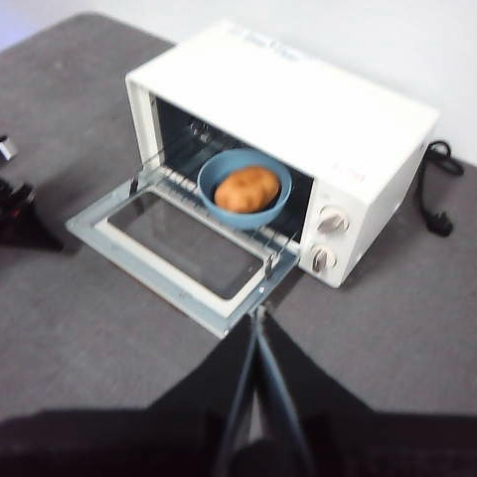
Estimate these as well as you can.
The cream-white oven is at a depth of 51 centimetres.
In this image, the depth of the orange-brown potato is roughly 55 centimetres.
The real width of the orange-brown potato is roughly 8 centimetres.
